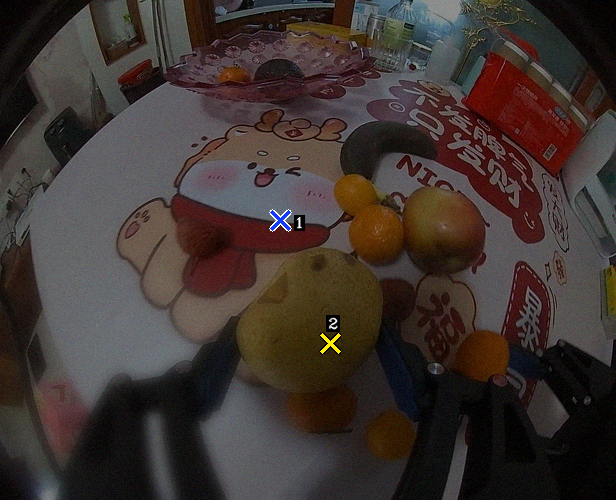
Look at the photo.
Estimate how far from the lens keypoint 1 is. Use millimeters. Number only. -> 186
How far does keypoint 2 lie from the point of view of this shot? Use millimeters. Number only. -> 83
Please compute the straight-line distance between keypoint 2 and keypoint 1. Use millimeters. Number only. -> 124
